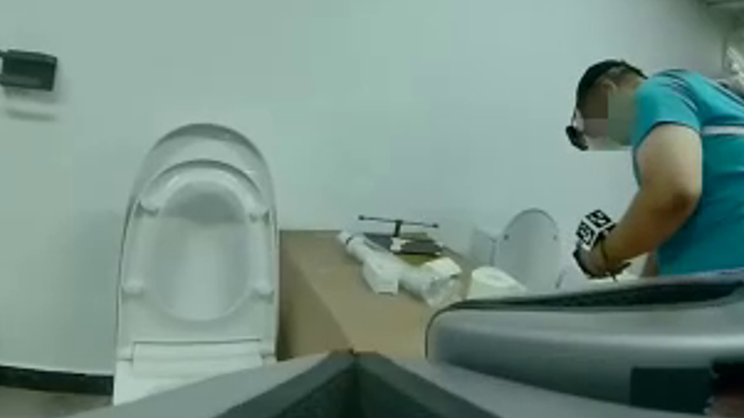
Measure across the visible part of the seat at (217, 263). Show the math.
Physical span: about 37.0 cm
Edges: (119, 263), (278, 263)
Apparent span = 278 - 119 = 159 px
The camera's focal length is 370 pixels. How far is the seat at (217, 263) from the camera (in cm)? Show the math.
Distance = focal length * physical span / apparent span = 370 * 37.0 / 159 = 86.1 cm
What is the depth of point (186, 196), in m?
0.849
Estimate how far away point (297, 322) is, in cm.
86.6
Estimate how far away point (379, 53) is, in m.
1.273
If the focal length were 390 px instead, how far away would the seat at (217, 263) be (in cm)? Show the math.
Distance = focal length * physical span / apparent span = 390 * 37.0 / 159 = 90.8 cm
